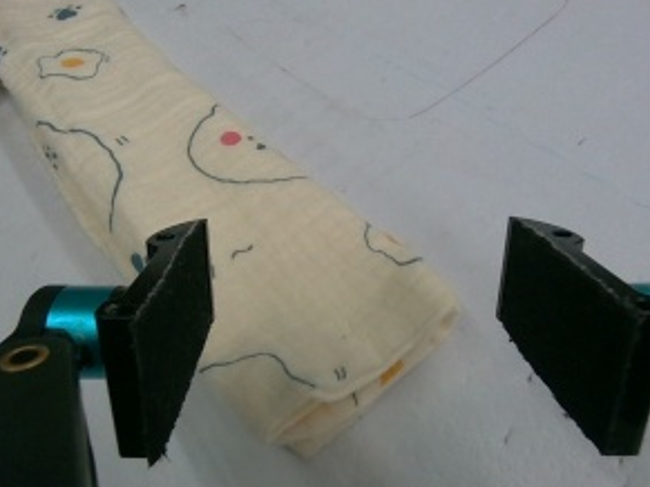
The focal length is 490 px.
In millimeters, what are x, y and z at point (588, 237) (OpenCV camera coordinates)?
(89, -2, 168)

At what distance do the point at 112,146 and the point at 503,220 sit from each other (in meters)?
0.144

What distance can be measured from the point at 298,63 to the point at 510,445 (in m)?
0.185

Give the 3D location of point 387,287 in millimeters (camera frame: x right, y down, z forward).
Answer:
(18, 13, 142)

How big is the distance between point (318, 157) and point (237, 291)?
7.9 cm

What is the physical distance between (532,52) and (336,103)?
94 millimetres

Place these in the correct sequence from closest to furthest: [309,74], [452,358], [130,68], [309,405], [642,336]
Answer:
[642,336], [309,405], [452,358], [130,68], [309,74]

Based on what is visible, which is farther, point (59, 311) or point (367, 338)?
point (367, 338)

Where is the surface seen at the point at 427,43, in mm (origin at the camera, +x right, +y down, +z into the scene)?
(49, -97, 235)

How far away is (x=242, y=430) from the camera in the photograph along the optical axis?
143mm

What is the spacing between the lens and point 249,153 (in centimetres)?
17.0

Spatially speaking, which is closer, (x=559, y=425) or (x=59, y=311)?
(x=59, y=311)

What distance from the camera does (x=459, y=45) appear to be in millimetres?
231

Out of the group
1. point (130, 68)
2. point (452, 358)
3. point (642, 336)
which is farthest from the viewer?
point (130, 68)

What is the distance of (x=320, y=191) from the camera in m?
0.163

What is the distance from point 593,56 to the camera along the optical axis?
8.59 inches

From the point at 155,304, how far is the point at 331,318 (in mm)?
72

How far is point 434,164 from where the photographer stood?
0.631 ft

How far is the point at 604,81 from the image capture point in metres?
0.209

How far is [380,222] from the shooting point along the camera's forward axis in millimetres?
179

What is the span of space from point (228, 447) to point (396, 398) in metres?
0.051

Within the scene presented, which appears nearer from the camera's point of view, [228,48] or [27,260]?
[27,260]

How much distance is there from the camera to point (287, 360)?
0.409 ft
